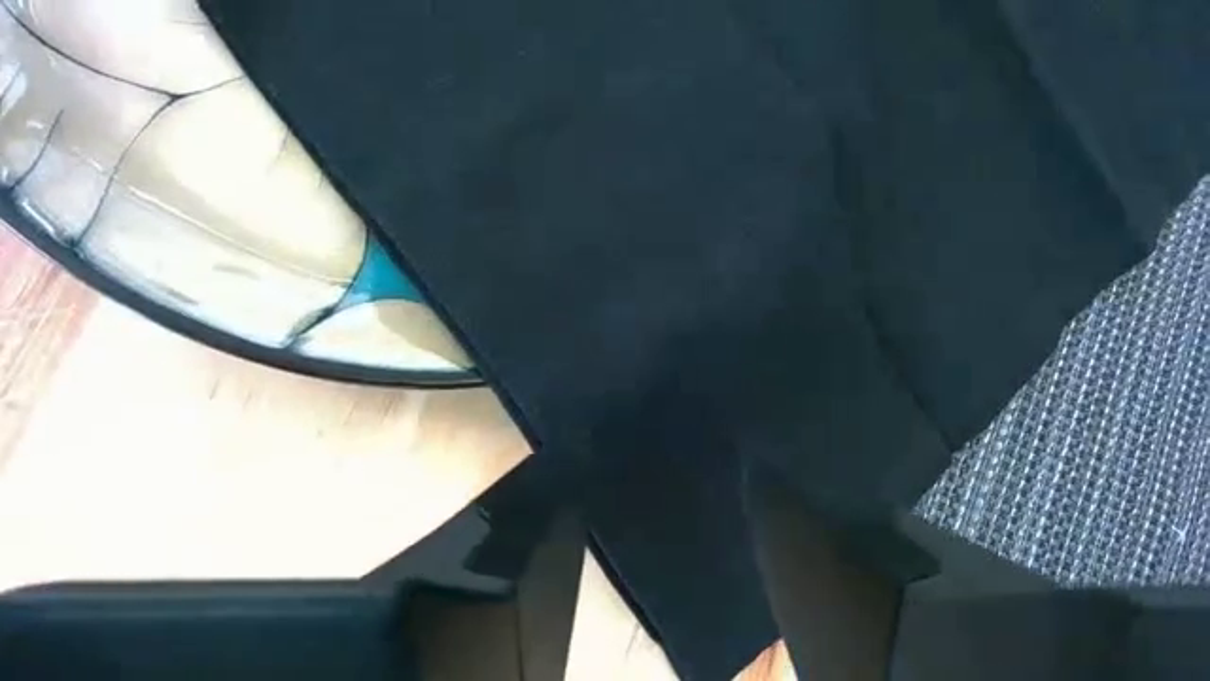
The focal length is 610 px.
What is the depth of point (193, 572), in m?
0.139
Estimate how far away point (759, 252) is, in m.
0.164
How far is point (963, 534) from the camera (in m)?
0.205
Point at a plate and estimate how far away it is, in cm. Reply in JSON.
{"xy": [208, 246], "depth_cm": 12.6}
